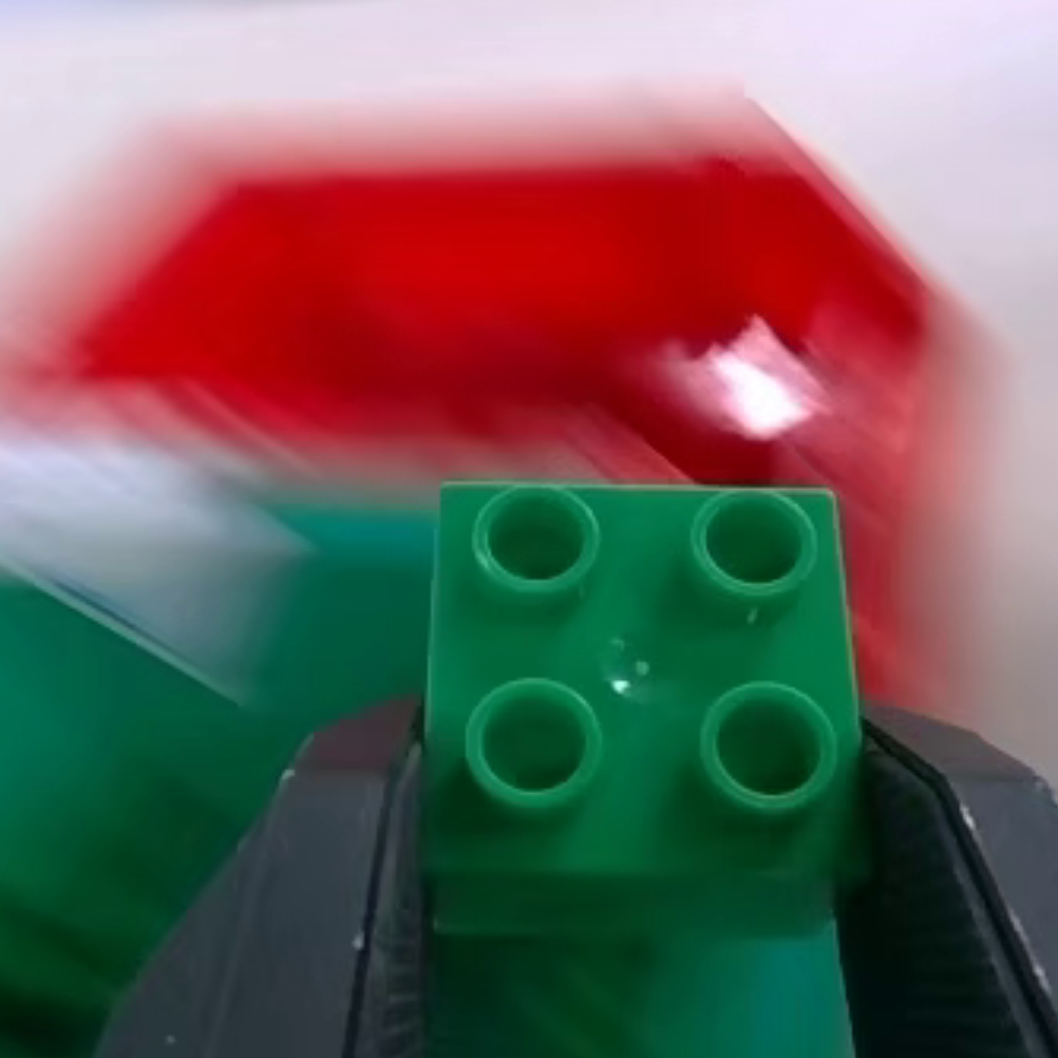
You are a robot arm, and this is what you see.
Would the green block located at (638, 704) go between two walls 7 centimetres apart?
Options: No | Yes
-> Yes
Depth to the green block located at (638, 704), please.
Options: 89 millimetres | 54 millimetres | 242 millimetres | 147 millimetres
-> 89 millimetres
